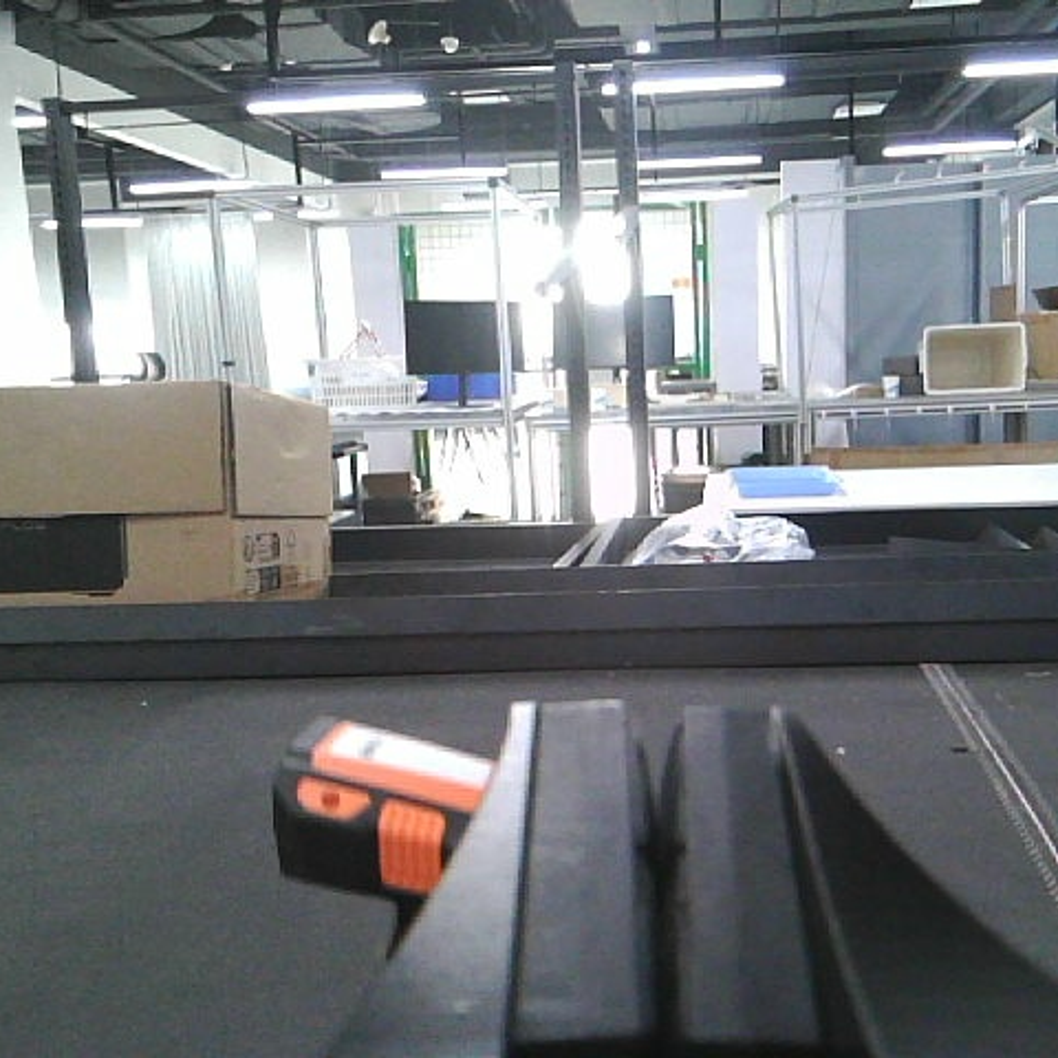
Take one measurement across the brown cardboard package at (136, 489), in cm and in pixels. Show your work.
True size ≈ 21.1 cm
Opposite edges: (134, 387), (139, 601)
Size in pixels = sqrt((139 - 134)^2 + (601 - 387)^2) = 214 px
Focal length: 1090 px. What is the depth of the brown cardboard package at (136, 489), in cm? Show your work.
Depth = focal length * true size / size in pixels = 1090 * 21.1 / 214 = 107.5 cm
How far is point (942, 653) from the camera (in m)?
1.02
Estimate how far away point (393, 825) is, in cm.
35.7
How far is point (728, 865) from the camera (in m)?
0.09
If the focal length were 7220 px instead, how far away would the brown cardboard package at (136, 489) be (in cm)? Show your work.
Depth = focal length * true size / size in pixels = 7220 * 21.1 / 214 = 711.9 cm
